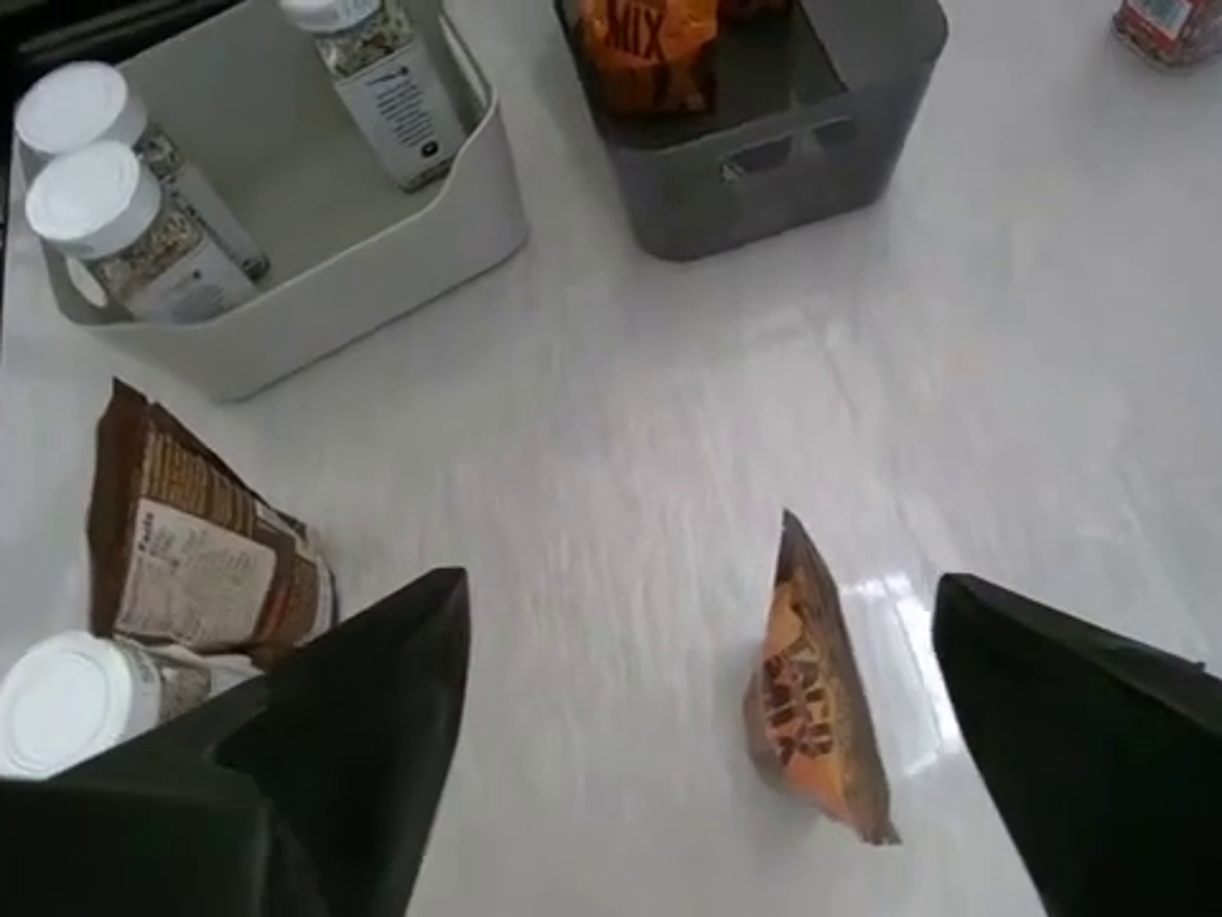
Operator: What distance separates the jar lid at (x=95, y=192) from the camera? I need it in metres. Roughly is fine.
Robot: Approximately 0.30m.
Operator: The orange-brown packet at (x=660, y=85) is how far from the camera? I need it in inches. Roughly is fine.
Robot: Approximately 15in.
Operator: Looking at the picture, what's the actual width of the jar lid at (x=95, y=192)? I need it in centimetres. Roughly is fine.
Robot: Approximately 4cm.
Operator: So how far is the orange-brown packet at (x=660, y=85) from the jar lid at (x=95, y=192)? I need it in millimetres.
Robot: Approximately 241mm.
